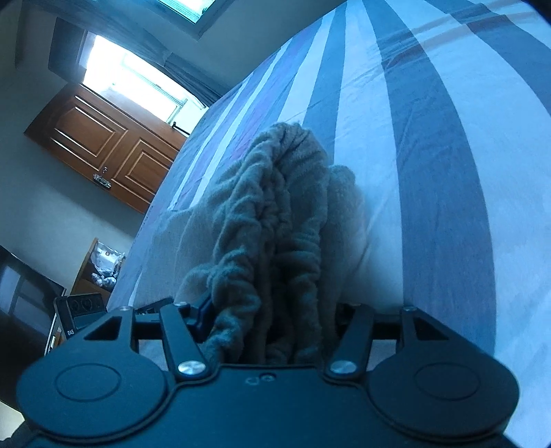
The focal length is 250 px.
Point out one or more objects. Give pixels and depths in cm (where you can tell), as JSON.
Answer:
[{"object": "wooden door", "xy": [103, 145], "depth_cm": 189.3}, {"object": "gathered elastic waistband", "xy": [271, 220]}, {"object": "bright window", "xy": [134, 82]}, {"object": "small shelf", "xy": [100, 269], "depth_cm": 164.4}]

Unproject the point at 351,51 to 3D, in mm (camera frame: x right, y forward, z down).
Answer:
(91, 217, -203)

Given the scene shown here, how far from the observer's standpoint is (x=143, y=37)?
124.6cm

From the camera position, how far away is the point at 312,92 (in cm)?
23.5

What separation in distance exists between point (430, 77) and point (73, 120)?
2650 millimetres

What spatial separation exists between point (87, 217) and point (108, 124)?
906 mm

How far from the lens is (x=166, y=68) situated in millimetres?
1459

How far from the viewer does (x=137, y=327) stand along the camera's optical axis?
3.22 inches

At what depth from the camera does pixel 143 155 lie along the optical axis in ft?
7.08

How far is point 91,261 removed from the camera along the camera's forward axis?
1.63 meters

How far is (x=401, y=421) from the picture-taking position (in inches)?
1.44

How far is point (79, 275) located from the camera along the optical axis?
1.49 meters

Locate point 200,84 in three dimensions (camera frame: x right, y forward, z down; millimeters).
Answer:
(-480, 1552, -1078)

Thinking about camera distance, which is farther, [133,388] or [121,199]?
[121,199]

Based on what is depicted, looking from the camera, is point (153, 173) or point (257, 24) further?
point (153, 173)

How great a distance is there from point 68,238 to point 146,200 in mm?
810

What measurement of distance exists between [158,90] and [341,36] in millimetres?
4093

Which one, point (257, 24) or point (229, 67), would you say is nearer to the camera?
point (257, 24)
